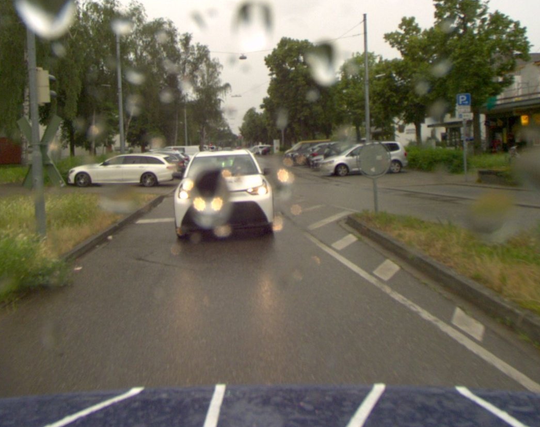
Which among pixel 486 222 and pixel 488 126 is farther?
pixel 488 126

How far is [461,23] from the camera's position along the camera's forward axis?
28.3 metres

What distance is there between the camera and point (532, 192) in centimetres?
1469

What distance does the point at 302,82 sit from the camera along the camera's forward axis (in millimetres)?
47115

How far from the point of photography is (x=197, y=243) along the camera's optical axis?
328 inches

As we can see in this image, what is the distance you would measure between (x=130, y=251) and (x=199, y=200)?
1520 mm

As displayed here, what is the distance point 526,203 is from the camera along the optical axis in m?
13.1

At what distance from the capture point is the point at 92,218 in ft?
30.8

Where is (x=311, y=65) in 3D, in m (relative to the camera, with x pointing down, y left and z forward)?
(-16.47, -4.35, 51.38)

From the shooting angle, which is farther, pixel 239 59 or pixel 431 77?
pixel 239 59

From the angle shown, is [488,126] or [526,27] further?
[488,126]

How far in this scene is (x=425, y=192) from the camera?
16.2m

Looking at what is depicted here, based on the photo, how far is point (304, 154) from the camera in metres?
34.1

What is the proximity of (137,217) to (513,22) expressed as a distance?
2526 centimetres

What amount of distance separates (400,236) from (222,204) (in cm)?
290

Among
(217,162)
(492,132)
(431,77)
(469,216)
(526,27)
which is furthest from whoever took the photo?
(492,132)

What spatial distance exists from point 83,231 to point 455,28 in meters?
27.6

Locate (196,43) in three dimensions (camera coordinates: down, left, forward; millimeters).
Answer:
(-20058, 8792, 52902)

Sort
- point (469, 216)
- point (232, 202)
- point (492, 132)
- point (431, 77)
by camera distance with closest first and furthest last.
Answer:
point (232, 202) → point (469, 216) → point (431, 77) → point (492, 132)

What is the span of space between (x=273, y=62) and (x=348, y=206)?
39198 mm

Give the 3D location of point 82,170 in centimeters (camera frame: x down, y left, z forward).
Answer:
(-190, 837, 1999)

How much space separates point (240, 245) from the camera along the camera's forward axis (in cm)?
815

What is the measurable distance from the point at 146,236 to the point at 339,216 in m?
4.33
